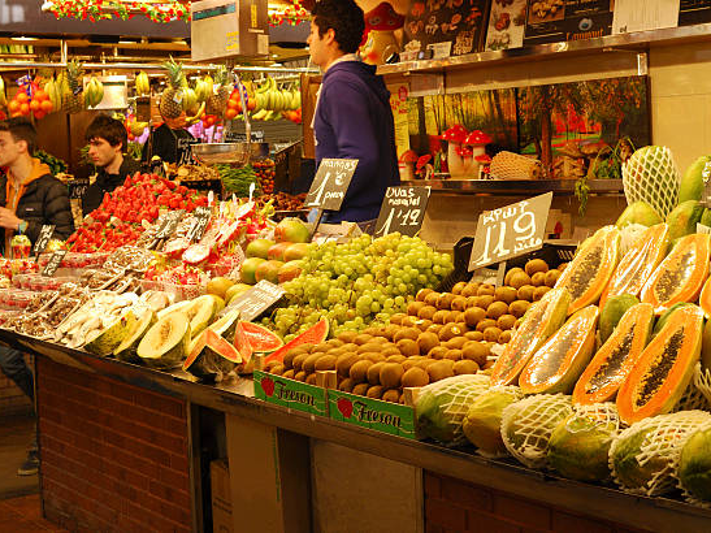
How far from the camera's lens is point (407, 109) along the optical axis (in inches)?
269

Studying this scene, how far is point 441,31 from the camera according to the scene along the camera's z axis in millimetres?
6341

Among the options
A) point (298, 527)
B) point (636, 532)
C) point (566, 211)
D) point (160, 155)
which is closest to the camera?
point (636, 532)

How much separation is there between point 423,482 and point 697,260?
3.01ft

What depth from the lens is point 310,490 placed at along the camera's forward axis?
3052 millimetres

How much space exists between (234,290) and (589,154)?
260cm

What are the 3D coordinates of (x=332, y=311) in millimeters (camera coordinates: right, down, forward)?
(-76, 146, 3237)

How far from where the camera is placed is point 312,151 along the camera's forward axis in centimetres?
834

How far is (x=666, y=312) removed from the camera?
210cm

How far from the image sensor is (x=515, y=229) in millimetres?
2958

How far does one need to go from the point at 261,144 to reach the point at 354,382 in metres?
2.96

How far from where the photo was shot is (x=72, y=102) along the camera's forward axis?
8.65 meters

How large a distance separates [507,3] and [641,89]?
1.05m

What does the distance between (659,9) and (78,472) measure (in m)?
3.63

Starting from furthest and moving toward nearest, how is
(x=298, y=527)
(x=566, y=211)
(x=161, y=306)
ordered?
(x=566, y=211)
(x=161, y=306)
(x=298, y=527)

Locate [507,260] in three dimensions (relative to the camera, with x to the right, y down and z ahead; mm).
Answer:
(459, -18, 2995)

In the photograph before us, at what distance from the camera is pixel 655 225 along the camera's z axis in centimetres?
253

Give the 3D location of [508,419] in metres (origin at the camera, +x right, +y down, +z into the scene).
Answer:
(0.32, 0.31, 2.04)

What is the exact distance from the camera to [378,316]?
3.17 metres

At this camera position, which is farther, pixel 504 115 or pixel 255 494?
pixel 504 115

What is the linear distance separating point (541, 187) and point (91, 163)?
21.2 feet

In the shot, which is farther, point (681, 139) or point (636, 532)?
point (681, 139)

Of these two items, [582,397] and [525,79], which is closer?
[582,397]
